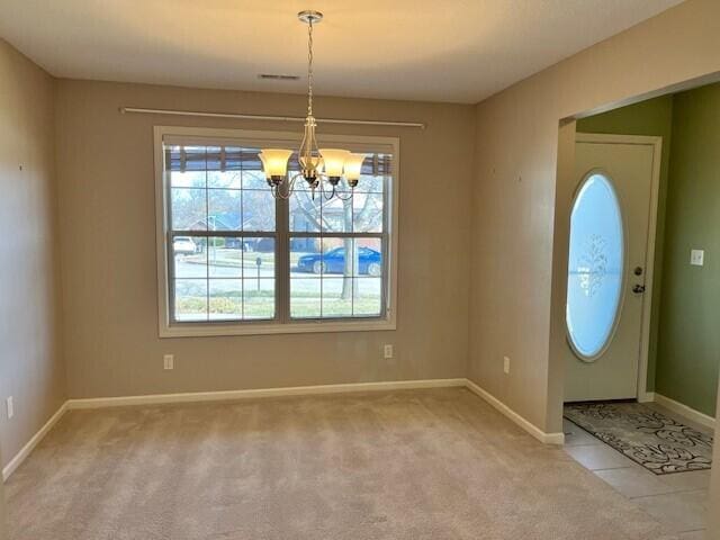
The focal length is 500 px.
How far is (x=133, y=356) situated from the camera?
3947 millimetres

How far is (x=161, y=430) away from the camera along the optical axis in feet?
11.4

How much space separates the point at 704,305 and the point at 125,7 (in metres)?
4.21

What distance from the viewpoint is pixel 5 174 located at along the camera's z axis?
2889mm

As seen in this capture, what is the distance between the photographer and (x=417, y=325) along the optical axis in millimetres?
4430

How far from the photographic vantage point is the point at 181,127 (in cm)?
385

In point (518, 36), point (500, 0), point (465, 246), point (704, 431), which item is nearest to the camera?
point (500, 0)

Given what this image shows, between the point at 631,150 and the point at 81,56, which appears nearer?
the point at 81,56

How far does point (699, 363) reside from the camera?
12.4 feet

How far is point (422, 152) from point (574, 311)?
1.80 metres

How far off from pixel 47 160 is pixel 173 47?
1320mm

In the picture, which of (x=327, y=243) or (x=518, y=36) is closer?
(x=518, y=36)

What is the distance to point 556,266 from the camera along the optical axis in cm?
329

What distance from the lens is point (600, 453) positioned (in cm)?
322

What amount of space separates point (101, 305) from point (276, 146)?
1828mm

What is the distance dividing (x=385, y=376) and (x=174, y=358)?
1.76m

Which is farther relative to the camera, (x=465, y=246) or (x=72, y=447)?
(x=465, y=246)

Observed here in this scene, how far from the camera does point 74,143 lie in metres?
3.71

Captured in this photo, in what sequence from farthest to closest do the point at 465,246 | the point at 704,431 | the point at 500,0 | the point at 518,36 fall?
the point at 465,246 → the point at 704,431 → the point at 518,36 → the point at 500,0

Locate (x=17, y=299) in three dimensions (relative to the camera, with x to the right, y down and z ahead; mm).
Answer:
(-2077, 181, 3051)

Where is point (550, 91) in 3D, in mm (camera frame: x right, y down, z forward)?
(1241, -1160, 3273)

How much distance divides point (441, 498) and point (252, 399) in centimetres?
196

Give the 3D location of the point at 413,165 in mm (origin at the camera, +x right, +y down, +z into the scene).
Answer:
(455, -885, 4281)
